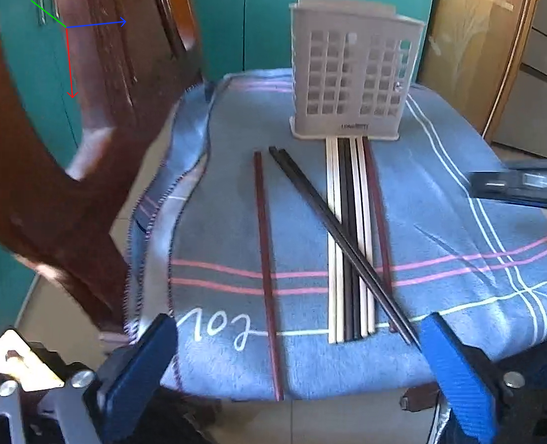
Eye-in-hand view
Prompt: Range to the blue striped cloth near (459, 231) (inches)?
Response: 9.4

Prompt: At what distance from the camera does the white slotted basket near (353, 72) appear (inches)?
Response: 11.5

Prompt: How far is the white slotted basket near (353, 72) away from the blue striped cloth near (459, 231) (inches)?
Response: 7.7

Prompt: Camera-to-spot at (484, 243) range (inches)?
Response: 8.9

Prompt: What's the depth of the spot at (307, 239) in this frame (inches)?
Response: 9.2

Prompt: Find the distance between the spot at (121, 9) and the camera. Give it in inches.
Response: 6.9

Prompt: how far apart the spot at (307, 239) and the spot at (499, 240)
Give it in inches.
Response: 7.3

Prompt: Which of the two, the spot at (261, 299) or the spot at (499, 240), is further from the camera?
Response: spot at (499, 240)

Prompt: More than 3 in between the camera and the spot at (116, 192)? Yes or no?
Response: yes

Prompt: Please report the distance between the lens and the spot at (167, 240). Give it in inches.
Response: 8.8

